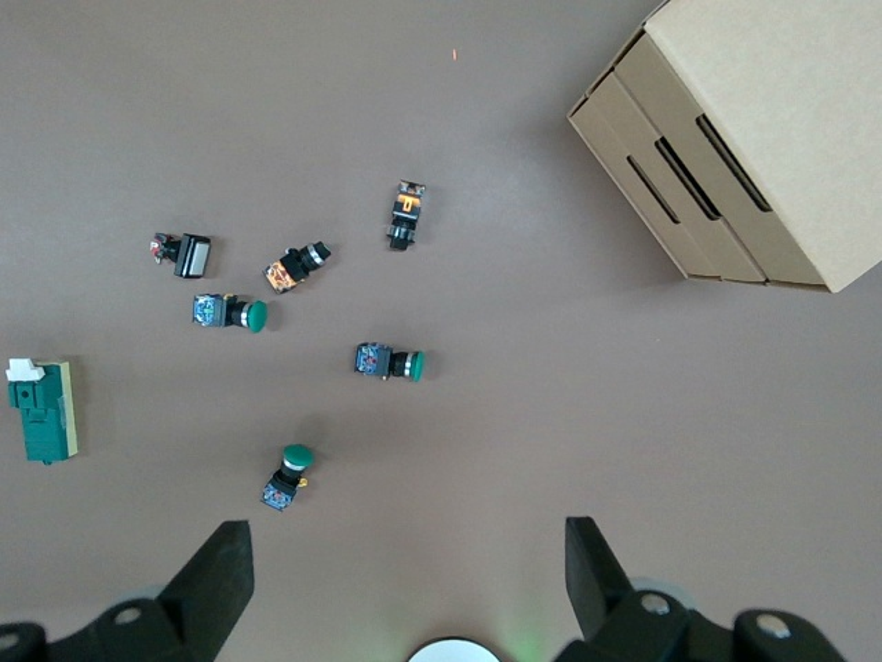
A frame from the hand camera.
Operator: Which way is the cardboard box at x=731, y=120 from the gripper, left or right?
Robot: Right.
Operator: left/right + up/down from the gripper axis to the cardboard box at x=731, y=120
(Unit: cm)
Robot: Right: 21.6 cm, up: 18.5 cm.
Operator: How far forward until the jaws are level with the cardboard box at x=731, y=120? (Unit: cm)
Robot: ~23.1 cm.
